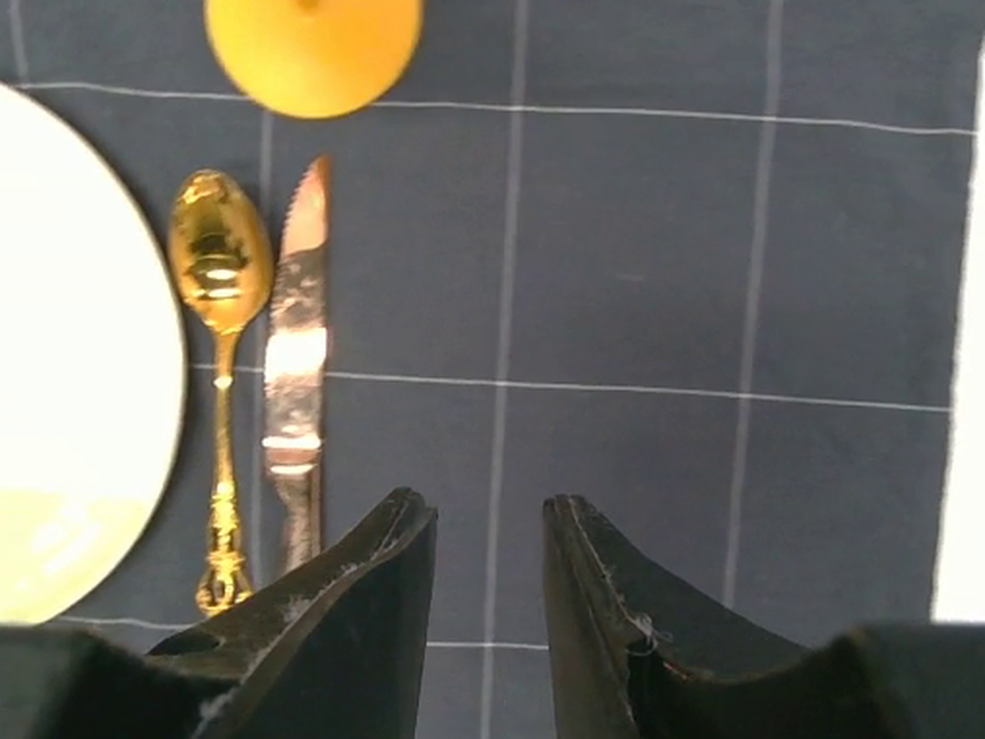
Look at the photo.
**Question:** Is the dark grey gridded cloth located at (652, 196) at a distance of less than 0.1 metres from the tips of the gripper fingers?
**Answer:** no

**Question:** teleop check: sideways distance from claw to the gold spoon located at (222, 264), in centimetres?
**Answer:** It's 9.1 centimetres left.

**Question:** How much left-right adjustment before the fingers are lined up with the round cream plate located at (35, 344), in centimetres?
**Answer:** Something like 16.3 centimetres left.

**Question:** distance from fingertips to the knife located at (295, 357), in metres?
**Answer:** 0.147 metres in a straight line.

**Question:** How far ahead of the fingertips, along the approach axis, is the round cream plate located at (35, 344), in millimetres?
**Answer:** Close to 110 millimetres.

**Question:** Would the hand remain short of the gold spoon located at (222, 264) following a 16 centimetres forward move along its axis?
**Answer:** no

